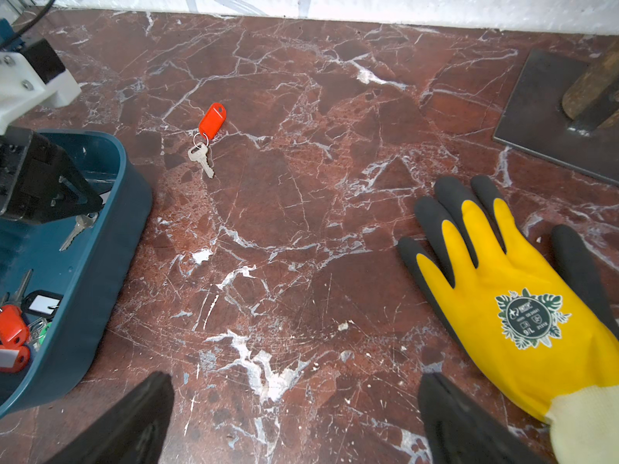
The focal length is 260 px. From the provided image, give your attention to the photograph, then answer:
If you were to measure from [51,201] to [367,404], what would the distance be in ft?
1.041

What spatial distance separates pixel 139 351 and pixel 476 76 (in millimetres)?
472

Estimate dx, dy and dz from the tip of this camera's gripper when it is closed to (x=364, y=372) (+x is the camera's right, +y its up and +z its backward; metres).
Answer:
(0.051, -0.059, -0.127)

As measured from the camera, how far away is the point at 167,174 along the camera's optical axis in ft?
1.021

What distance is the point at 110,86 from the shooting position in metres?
0.378

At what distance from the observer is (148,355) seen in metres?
0.236

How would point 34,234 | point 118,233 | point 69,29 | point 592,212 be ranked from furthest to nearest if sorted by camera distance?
point 69,29
point 34,234
point 592,212
point 118,233

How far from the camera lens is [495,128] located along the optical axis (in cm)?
30.2

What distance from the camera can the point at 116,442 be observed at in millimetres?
64

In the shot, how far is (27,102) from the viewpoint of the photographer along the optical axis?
200mm

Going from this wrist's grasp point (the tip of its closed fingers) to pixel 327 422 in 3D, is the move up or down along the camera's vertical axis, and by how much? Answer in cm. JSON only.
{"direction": "down", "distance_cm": 9.1}

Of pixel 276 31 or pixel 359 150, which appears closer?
pixel 359 150

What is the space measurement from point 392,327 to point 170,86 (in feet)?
1.345

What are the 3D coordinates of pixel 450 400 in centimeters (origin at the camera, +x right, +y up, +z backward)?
(4.2, -4.7, -8.1)

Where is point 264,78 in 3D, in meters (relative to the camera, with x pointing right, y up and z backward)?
(-0.063, 0.198, -0.359)

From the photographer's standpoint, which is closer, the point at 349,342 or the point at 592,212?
the point at 349,342

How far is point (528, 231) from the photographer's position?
259 millimetres

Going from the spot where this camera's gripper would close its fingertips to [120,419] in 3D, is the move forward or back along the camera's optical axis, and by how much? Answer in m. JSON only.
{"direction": "back", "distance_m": 0.027}

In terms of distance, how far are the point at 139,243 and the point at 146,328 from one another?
0.089m

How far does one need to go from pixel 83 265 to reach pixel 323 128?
0.274m

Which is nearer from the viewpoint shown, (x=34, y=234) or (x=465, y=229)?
(x=465, y=229)

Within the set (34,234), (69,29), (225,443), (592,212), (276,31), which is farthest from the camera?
(69,29)

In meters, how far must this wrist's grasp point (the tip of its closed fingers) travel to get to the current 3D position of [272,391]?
0.148

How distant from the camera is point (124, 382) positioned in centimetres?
22.8

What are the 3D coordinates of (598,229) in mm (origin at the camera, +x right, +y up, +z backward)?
(265, 2, -256)

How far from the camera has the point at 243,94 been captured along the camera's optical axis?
1.153ft

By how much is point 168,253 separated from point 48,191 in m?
0.109
